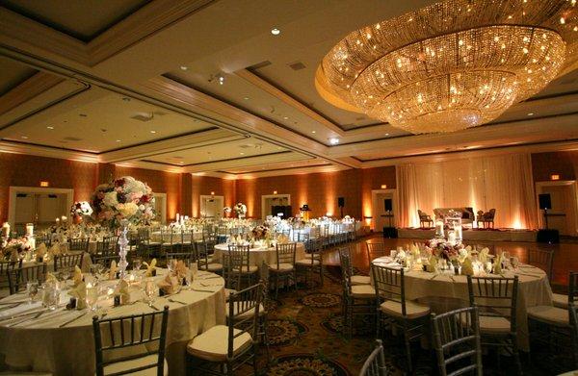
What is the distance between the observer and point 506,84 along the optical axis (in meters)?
3.56

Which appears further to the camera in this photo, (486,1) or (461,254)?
(461,254)

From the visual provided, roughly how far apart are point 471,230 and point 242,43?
494 inches

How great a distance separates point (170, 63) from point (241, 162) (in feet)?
34.1

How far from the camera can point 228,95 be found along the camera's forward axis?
633 cm

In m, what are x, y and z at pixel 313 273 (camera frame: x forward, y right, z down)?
(7.03, 0.58, 2.01)

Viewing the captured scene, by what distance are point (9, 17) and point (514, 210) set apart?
16495mm

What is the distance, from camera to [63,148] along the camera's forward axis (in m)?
10.8

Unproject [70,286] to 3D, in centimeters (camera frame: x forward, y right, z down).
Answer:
(311, -227, 102)

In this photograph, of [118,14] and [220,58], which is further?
[220,58]

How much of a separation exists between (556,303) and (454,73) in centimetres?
285

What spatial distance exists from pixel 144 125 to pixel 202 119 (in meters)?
2.36

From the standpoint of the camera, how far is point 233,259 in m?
4.96

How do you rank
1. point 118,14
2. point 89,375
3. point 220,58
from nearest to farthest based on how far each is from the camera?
1. point 89,375
2. point 118,14
3. point 220,58

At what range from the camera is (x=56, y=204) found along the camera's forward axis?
469 inches

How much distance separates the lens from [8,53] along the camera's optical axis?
12.3 ft

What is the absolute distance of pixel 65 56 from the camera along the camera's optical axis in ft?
13.1

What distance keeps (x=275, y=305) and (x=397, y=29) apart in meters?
4.23

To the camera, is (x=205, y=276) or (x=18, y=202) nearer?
(x=205, y=276)

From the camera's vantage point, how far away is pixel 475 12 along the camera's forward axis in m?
2.81

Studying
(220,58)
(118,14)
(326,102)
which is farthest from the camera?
(326,102)

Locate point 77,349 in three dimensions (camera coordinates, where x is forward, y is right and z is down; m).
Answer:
(2.14, -1.51, 1.16)

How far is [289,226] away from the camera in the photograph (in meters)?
10.8
